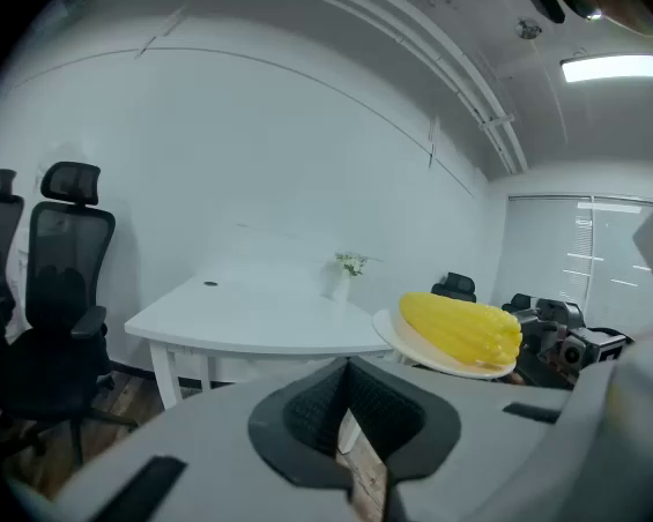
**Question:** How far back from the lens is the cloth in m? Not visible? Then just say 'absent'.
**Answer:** absent

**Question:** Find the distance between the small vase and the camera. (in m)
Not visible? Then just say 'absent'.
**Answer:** Close to 1.04 meters.

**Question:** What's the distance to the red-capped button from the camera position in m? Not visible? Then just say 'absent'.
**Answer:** absent

